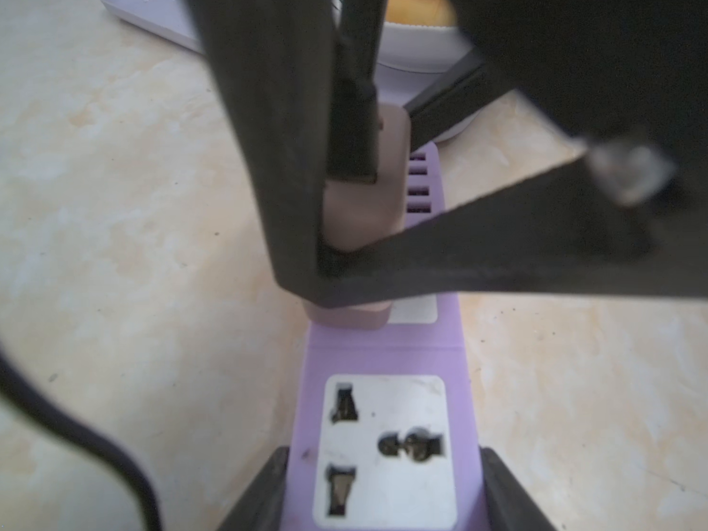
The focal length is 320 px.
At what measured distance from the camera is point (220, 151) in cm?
18.8

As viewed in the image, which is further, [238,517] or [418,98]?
[418,98]

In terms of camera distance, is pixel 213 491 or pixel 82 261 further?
pixel 82 261

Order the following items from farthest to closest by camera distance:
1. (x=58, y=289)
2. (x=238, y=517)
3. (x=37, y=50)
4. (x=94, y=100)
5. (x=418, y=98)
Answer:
(x=37, y=50), (x=94, y=100), (x=58, y=289), (x=418, y=98), (x=238, y=517)

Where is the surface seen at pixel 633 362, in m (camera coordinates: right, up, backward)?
(0.108, -0.035, -0.118)

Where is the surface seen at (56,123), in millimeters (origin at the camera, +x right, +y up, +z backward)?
(-179, 81, -202)

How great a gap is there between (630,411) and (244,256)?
6.31 inches

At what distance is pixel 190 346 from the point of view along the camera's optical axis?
0.404ft

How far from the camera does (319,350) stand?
91 millimetres

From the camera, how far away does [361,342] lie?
0.298 feet

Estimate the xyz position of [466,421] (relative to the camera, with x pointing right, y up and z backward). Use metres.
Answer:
(0.028, -0.037, -0.079)

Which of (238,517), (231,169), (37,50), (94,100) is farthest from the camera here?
(37,50)

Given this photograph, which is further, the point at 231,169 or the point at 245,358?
the point at 231,169

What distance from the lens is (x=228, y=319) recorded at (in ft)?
0.424

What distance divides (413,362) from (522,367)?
5.7cm

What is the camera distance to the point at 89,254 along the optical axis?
0.147m

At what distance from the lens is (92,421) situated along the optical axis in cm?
10.9

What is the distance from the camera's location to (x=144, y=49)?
0.844 feet

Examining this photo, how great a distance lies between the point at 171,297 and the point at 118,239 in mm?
44

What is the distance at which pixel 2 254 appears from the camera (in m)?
0.147

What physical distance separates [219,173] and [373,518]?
0.541ft

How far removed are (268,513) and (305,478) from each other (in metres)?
0.011

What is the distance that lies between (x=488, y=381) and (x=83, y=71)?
318 millimetres
